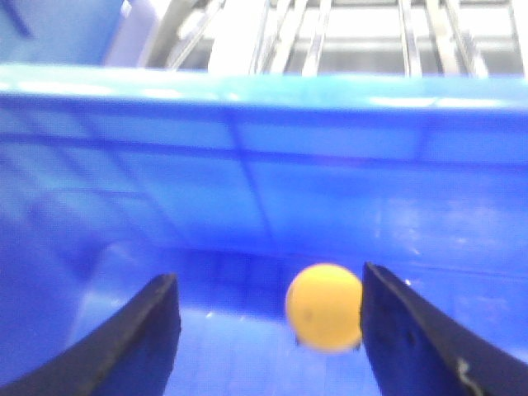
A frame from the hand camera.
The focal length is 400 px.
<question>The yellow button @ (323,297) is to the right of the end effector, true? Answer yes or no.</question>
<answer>Yes.</answer>
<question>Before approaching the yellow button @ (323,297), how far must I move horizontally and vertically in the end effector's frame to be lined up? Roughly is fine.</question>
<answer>Shift 3 cm to the right and 4 cm down.</answer>
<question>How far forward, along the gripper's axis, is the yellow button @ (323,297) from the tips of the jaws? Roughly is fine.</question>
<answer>It's 5 cm.</answer>
